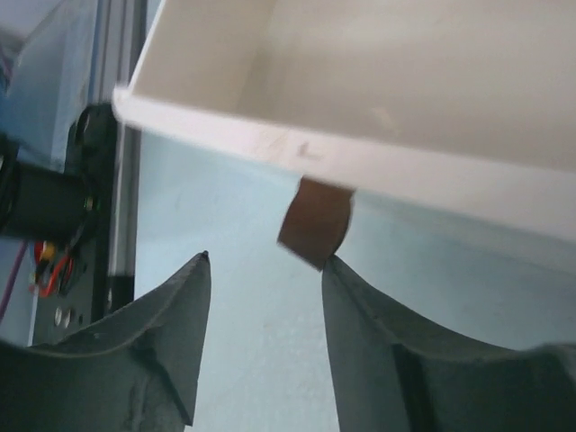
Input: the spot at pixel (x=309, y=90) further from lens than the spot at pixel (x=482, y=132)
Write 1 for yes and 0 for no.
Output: 1
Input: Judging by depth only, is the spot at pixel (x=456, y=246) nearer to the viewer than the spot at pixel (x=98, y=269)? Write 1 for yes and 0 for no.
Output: 1
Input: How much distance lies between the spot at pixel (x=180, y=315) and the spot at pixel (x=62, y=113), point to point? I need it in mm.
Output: Approximately 399 mm.
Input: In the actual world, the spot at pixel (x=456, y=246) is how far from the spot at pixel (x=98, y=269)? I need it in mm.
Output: ~249 mm
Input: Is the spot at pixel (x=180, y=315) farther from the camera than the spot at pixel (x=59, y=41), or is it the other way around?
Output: The spot at pixel (x=59, y=41).
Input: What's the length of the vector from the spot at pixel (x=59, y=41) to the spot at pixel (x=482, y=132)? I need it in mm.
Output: Around 484 mm, point to point.
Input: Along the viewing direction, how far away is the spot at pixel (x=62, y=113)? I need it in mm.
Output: Estimated at 401 mm.
